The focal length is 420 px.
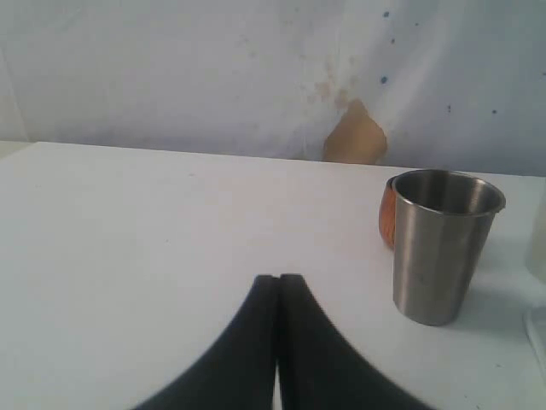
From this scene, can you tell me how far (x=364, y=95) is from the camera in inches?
26.74

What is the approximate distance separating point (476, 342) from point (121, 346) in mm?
293

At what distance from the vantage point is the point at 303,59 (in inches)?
26.31

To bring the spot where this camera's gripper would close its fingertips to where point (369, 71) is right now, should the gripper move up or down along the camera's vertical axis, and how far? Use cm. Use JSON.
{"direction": "up", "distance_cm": 21.2}

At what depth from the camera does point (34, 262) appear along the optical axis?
438 millimetres

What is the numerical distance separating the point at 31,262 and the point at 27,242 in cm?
4.5

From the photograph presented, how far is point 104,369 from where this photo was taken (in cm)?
32.1

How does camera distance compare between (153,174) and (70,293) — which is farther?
(153,174)

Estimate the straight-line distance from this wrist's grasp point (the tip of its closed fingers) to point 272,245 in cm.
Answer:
36.0

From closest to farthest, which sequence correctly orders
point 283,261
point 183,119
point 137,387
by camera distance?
point 137,387
point 283,261
point 183,119

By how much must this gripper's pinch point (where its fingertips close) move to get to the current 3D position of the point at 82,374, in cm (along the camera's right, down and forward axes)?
(-14.2, 10.8, 19.6)

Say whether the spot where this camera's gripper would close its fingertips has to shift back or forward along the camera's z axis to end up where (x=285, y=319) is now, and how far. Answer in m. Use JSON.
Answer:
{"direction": "back", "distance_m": 0.027}

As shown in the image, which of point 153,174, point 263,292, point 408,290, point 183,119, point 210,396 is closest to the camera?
point 210,396

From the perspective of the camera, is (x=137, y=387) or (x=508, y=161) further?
(x=508, y=161)

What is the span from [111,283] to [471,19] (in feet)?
1.93

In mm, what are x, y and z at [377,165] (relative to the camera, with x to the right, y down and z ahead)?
(183, -36, 727)

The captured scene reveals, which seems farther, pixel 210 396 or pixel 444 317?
pixel 444 317

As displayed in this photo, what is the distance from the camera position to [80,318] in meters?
0.37

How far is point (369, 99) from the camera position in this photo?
0.68 m

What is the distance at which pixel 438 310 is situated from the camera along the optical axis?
0.36 metres

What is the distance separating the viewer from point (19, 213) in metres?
0.53

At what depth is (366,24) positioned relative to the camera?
0.63 m

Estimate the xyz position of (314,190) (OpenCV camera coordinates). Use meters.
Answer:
(0.063, 0.005, 0.615)

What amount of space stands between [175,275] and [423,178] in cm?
25.8

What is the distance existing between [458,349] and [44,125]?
2.520 feet

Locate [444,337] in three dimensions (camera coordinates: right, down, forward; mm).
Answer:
(147, 129, 360)
